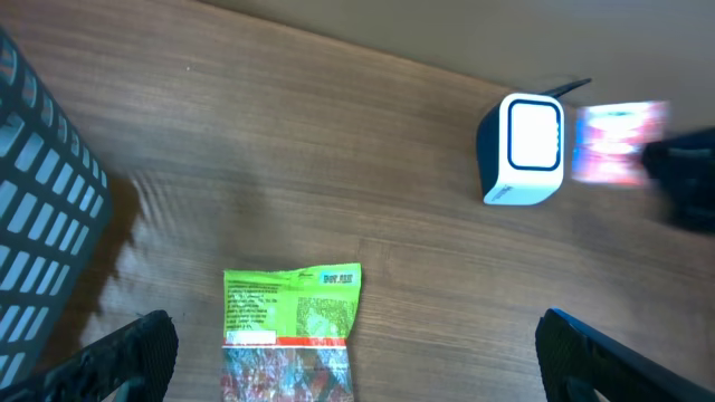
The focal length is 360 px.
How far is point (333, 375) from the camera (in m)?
0.351
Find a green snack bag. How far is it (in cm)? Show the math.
Pixel: (292, 307)
Edges: (223, 332), (349, 332)
Size in pixels = 349 - 223 = 126 px
True size ≈ 12.2 cm
Distance = focal length * true size / size in pixels = 360 * 12.2 / 126 = 34.9 cm
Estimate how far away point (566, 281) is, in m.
0.459
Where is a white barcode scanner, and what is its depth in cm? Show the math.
Pixel: (520, 133)
Edges: (480, 125), (563, 148)
Size in pixels = sqrt((563 - 480)^2 + (148 - 125)^2) = 86 px
True size ≈ 10.3 cm
Distance = focal length * true size / size in pixels = 360 * 10.3 / 86 = 43.1 cm
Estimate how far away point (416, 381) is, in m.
0.386
